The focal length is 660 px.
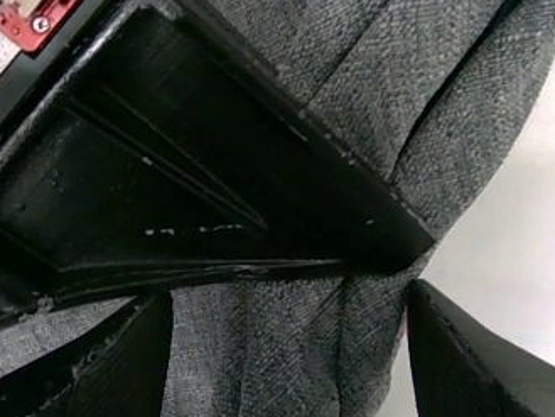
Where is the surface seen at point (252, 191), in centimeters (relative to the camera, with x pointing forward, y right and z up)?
(12.2, -0.5, 0.3)

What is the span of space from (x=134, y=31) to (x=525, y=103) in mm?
76

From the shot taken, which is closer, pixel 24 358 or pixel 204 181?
pixel 204 181

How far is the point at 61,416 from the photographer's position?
0.081 metres

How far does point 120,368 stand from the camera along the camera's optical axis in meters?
0.108

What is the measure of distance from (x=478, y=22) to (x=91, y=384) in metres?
0.086

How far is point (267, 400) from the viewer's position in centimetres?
13.2

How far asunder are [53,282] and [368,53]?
7.1 centimetres

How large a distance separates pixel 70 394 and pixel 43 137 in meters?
0.043

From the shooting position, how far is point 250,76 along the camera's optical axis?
108 mm

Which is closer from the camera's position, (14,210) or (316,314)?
(14,210)

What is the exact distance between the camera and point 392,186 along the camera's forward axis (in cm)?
13.1

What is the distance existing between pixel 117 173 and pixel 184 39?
0.028 metres

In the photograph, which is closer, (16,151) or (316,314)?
(16,151)

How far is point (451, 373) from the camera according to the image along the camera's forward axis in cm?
10.9

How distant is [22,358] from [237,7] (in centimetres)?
12.5

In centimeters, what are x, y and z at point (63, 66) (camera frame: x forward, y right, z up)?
(9.9, -3.2, 2.1)

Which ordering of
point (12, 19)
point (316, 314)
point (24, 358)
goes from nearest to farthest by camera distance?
point (12, 19)
point (316, 314)
point (24, 358)

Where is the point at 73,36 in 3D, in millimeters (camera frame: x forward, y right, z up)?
(94, -29, 24)

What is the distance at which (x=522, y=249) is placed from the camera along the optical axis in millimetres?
148

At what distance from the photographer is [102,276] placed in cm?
12.7

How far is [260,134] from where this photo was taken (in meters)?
0.115

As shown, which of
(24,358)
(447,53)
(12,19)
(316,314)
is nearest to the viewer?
(12,19)
